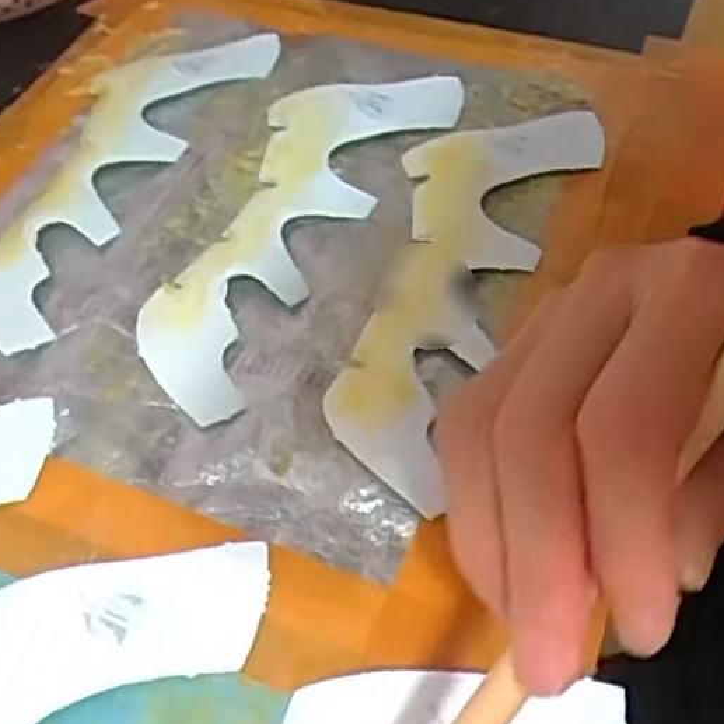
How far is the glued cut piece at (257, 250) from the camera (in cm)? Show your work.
Opposite edges: (455, 75), (195, 423)
True span ≈ 19.2 cm
Span in the image = √((455 − 195)² + (423 − 75)²) = 434 px
Focal length ≈ 930 px
Depth = focal length × true span / span in the image = 930 × 19.2 / 434 = 41.1 cm
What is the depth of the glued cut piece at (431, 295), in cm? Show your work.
Opposite edges: (590, 110), (409, 504)
True span ≈ 18.1 cm
Span in the image = √((590 − 409)² + (504 − 110)²) = 434 px
Depth = focal length × true span / span in the image = 930 × 18.1 / 434 = 38.8 cm
